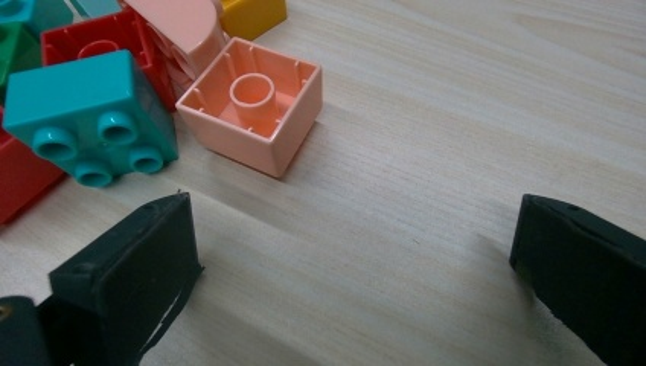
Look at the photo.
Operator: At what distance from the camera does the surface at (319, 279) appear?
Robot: about 95 millimetres
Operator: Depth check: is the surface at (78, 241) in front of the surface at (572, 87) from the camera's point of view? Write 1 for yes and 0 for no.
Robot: 1
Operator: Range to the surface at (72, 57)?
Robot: about 113 millimetres
